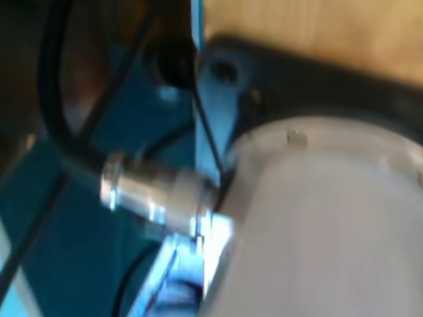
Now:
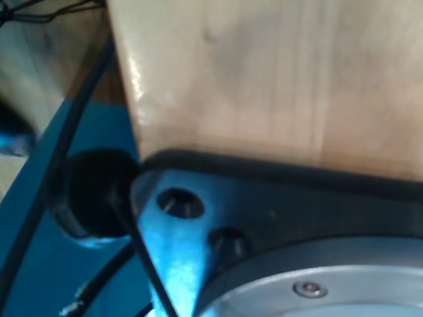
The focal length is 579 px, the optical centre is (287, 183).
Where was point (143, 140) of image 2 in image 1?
[208, 26]
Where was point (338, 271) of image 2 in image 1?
[312, 120]
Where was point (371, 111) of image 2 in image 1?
[342, 20]
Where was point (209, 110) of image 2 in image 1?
[249, 10]
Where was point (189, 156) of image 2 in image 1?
[233, 40]
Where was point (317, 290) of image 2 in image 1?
[299, 135]
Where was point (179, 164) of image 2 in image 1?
[226, 44]
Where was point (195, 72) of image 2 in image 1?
out of view
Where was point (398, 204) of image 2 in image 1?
[353, 83]
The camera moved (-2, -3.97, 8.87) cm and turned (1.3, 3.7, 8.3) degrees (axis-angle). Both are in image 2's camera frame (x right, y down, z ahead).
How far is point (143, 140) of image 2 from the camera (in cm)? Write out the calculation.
In image 1: (208, 26)
Lens distortion: small
With the camera's turn undone = (208, 26) rotated by (-1.3, -3.7, -8.3) degrees = (149, 54)
Parallax in y = 54 - 140 = -86 px
Pixels from centre = 54 - 183 = -129 px
Depth = (focal length * move down - pixels from centre * move ahead) / parallax = (579 * (-3.97) - (-129) * 8.87) / (-86) = (-2298.63 - (-1144.23)) / (-86) = -1154.4 / (-86) = 13.4 cm
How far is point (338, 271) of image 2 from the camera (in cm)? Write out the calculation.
In image 1: (312, 120)
Lens distortion: small
With the camera's turn undone = (312, 120) rotated by (-1.3, -3.7, -8.3) degrees = (266, 133)
Parallax in y = 133 - 271 = -138 px
Pixels from centre = 133 - 183 = -50 px
Depth = (focal length * move down - pixels from centre * move ahead) / parallax = (579 * (-3.97) - (-50) * 8.87) / (-138) = (-2298.63 - (-443.5)) / (-138) = -1855.13 / (-138) = 13.4 cm
